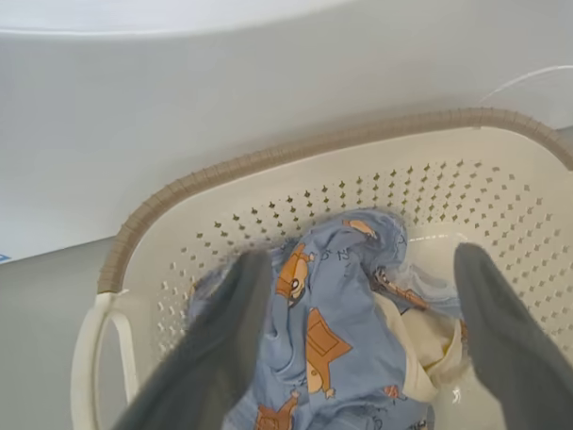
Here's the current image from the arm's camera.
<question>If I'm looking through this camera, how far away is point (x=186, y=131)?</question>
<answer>~26.3 cm.</answer>
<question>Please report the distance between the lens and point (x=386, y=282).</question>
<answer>~32.3 cm.</answer>
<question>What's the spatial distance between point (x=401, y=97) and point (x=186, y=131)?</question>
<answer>~12.6 cm.</answer>
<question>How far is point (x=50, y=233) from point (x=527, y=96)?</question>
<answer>~34.1 cm.</answer>
